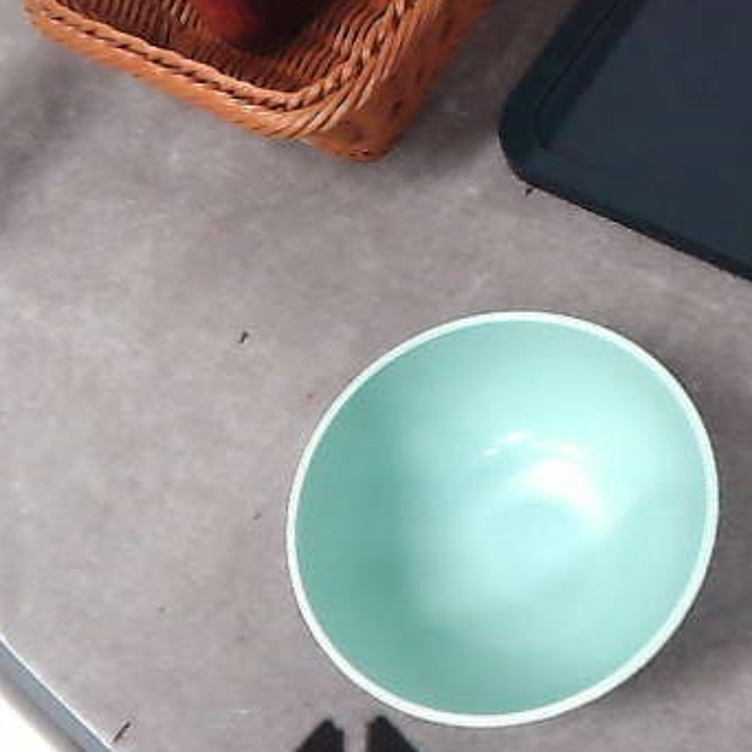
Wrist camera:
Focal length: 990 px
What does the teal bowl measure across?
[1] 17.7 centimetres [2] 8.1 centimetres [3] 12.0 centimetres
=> 3
